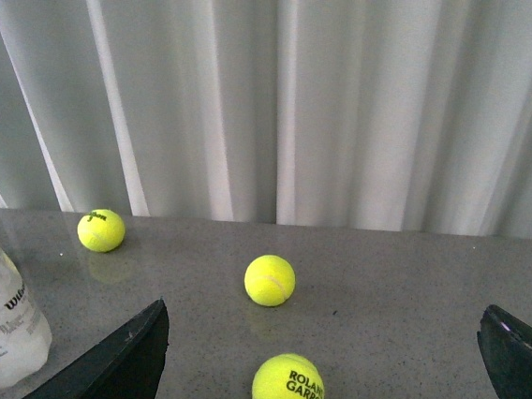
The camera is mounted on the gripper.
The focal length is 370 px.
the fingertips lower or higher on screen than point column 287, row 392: higher
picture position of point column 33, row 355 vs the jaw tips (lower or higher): lower
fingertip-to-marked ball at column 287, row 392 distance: 26 centimeters
